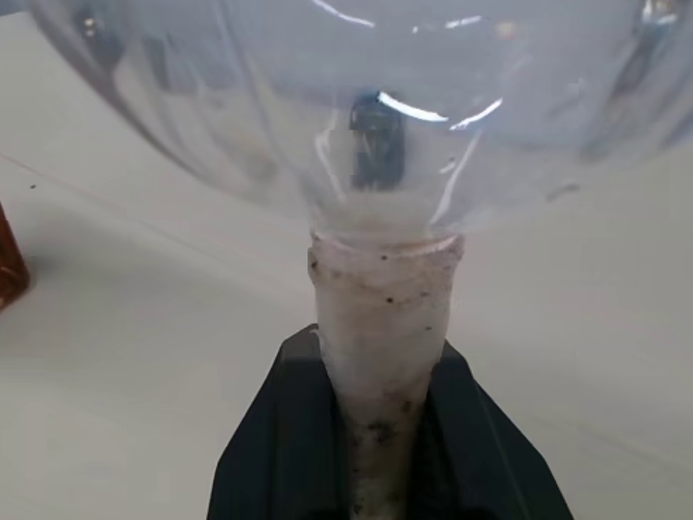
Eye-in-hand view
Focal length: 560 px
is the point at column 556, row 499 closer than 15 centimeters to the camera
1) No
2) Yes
2) Yes

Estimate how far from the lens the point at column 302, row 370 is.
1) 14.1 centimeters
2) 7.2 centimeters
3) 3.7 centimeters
2) 7.2 centimeters

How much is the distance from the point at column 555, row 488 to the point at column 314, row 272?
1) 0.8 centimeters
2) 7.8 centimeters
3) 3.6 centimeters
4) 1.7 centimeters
3) 3.6 centimeters

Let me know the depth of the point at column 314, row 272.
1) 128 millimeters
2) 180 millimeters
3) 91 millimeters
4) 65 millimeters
4) 65 millimeters

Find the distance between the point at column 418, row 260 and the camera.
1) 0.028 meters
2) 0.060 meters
2) 0.060 meters

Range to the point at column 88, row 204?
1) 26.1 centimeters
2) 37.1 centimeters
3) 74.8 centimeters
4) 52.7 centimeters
1) 26.1 centimeters

